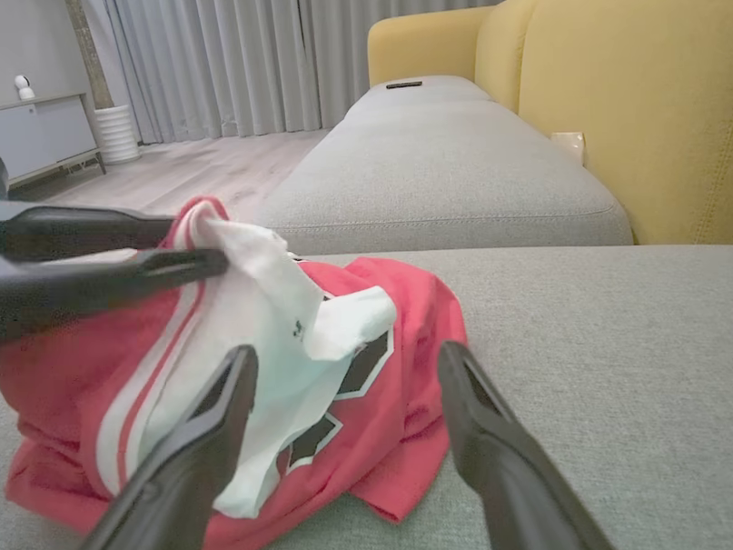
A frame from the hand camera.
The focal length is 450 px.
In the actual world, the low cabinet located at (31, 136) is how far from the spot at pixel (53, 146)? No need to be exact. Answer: 17 cm.
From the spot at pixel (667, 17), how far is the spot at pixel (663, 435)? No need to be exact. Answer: 60 cm.
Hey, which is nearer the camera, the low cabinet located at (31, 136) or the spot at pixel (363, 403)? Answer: The spot at pixel (363, 403).
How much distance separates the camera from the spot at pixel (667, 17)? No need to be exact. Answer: 59 cm.
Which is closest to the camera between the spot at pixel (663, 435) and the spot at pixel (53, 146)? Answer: The spot at pixel (663, 435).
